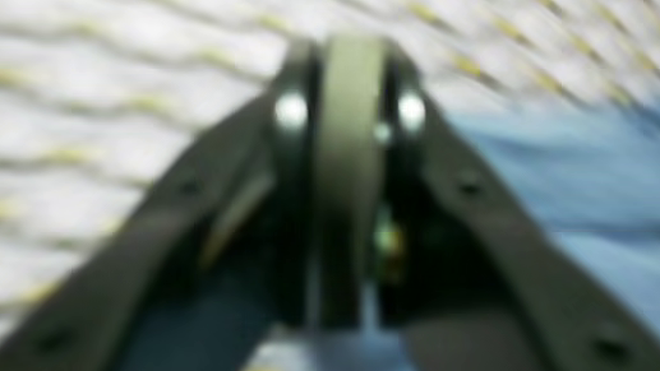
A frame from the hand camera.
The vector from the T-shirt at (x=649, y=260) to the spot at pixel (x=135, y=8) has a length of 0.199 m.
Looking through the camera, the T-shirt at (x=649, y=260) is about 0.256 m away.
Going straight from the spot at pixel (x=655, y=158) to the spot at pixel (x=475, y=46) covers 0.083 m.
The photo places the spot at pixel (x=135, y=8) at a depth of 0.206 m.
